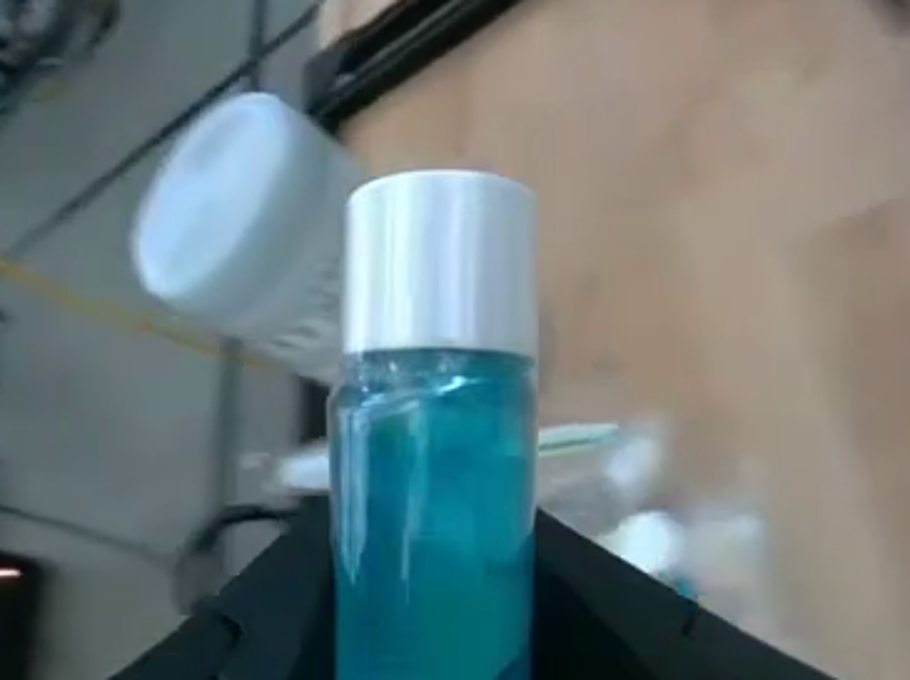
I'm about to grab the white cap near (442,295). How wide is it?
0.8 inches
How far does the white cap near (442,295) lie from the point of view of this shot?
3.2 inches
